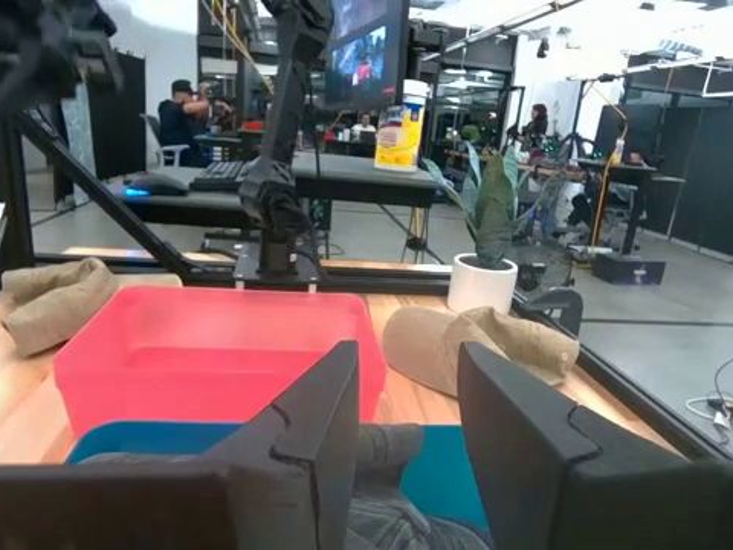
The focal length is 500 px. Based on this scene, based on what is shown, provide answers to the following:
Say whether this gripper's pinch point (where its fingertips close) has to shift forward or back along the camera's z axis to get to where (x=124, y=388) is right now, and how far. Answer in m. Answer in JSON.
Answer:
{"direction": "forward", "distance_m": 0.255}

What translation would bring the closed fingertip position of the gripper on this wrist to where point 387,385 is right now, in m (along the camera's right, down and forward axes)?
(0.011, 0.096, 0.403)

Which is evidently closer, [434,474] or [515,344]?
[434,474]

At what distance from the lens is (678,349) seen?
2820mm

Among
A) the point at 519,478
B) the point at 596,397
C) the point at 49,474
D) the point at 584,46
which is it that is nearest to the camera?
the point at 49,474

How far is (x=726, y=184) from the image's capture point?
450.7 cm

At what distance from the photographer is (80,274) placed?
57.7cm

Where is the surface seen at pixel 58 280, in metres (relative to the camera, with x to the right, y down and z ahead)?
(-0.362, 0.006, 0.579)

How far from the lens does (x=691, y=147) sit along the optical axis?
15.351 ft

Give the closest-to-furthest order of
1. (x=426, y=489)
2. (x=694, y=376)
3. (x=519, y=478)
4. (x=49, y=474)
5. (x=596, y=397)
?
(x=49, y=474) → (x=519, y=478) → (x=426, y=489) → (x=596, y=397) → (x=694, y=376)

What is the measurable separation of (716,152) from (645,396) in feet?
16.910

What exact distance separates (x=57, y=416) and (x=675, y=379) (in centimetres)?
277.7

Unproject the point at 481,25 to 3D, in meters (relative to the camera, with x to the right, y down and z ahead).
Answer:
(1.143, -2.475, 4.896)

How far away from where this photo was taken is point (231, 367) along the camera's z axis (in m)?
0.518

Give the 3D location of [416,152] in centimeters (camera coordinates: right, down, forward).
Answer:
(11.9, -29.6, 119.5)

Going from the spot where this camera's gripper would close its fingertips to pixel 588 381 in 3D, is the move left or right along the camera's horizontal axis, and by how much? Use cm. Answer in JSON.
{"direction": "right", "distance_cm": 24.3}

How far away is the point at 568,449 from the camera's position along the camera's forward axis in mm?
62

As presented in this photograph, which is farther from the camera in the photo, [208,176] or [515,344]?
[208,176]

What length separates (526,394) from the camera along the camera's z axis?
0.258 ft

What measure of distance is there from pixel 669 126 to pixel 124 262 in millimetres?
5420

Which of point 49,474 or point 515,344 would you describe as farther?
point 515,344

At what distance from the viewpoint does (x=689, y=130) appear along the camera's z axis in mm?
4681

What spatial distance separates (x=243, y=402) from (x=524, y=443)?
33.9cm

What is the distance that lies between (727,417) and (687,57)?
12.568 feet

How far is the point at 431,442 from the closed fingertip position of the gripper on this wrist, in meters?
0.241

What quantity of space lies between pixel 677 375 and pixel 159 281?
2.685 metres

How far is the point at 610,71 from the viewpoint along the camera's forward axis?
15.728 ft
